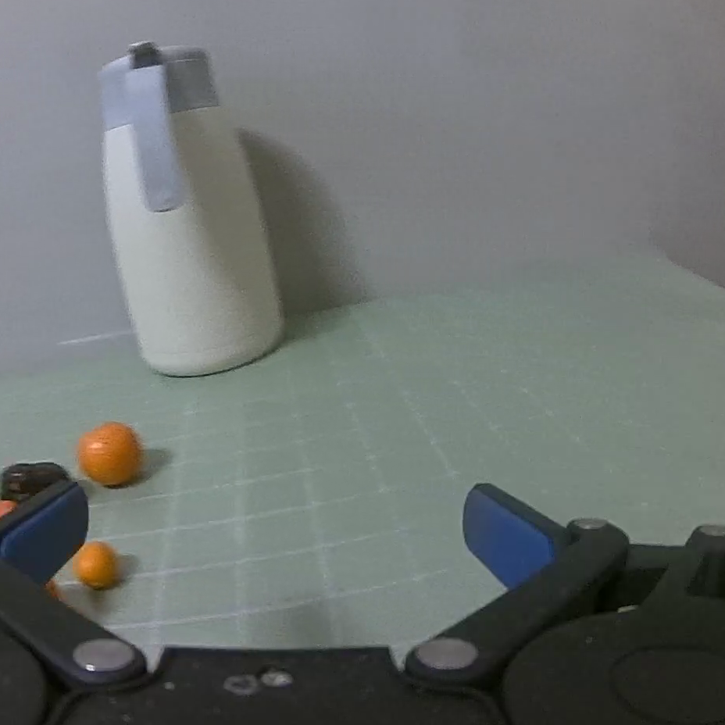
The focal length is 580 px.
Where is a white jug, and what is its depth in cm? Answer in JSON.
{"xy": [176, 201], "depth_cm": 37.2}
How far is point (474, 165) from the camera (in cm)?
53.2
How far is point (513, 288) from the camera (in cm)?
52.0
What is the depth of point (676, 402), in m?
0.280
